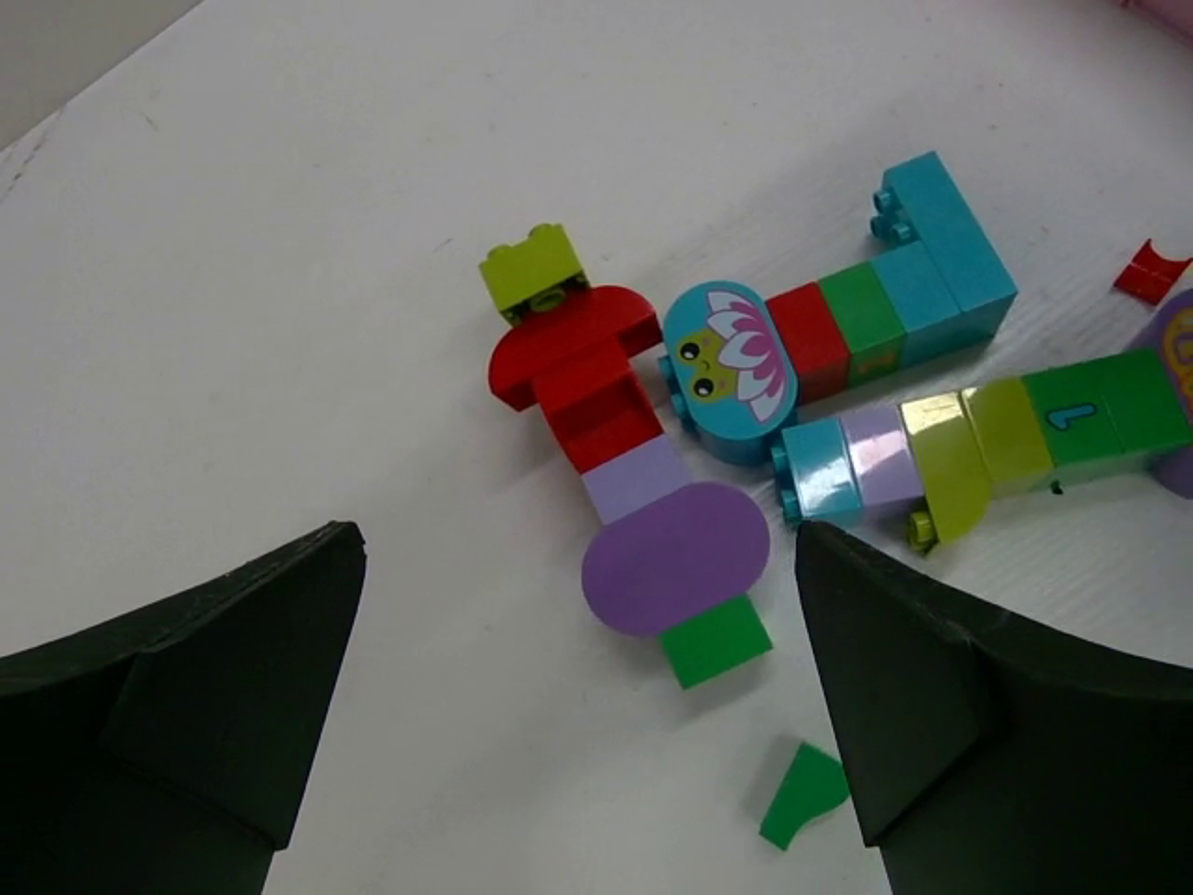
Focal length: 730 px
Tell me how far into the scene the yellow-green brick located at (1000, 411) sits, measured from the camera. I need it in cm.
22.8 cm.
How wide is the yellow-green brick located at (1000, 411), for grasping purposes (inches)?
Looks like 0.8 in.
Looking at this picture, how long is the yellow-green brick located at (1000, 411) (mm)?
That's around 35 mm.
